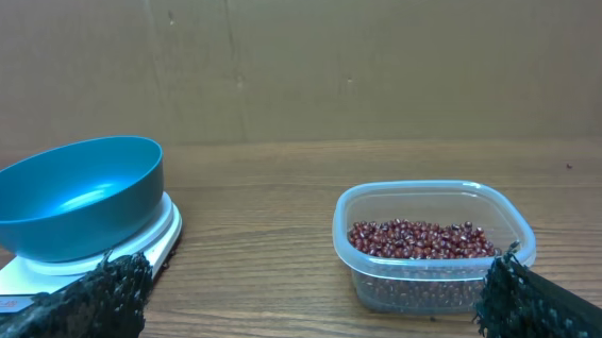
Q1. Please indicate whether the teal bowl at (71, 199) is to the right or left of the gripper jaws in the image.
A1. left

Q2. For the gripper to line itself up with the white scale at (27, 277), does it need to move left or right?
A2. left

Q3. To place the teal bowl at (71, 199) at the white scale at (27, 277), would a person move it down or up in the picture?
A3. down

